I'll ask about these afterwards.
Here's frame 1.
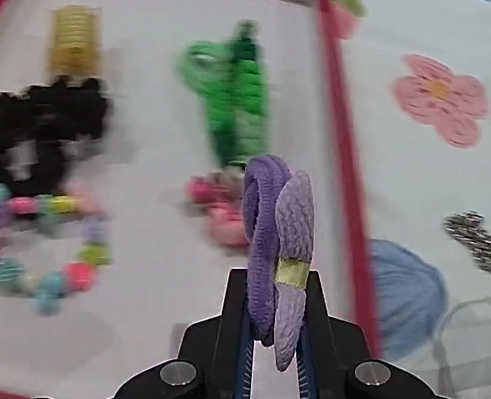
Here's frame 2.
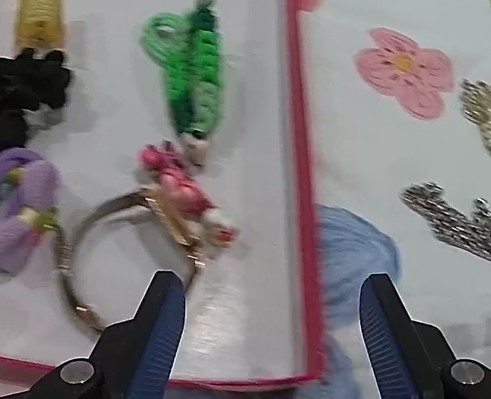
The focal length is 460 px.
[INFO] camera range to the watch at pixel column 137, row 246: 201 millimeters
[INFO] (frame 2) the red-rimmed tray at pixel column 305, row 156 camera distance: 216 millimeters
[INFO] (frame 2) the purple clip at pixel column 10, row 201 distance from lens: 174 millimeters
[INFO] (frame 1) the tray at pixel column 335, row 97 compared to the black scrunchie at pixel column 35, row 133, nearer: the black scrunchie
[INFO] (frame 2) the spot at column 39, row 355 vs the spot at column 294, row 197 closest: the spot at column 39, row 355
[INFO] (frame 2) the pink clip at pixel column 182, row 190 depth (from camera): 201 millimeters
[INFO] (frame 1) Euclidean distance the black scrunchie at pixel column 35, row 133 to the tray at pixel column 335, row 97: 157 millimeters
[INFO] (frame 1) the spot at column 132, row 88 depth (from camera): 246 millimeters
